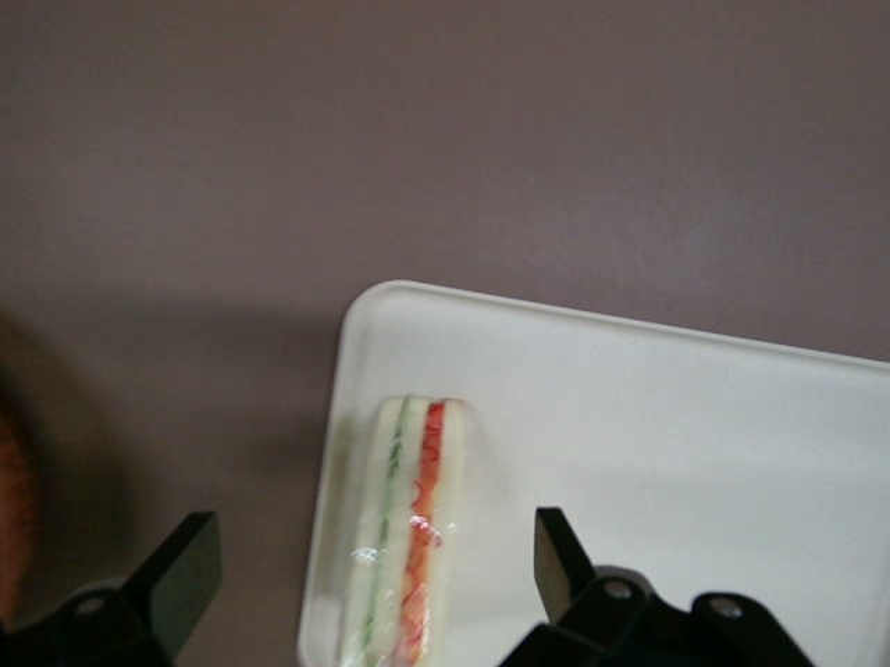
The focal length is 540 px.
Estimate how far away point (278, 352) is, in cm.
33.5
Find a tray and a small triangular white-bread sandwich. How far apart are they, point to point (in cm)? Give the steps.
Tray: pixel (709, 462), depth: about 33.5 cm
Small triangular white-bread sandwich: pixel (394, 607), depth: about 26.2 cm
Offset across the image: about 19.7 cm
Depth offset = 33.5 - 26.2 = 7.3 cm
Straight-line distance = sqrt(offset across the image^2 + depth offset^2) = sqrt(19.7^2 + 7.3^2) = 21.0 cm
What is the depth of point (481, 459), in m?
0.336
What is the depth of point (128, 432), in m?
0.340
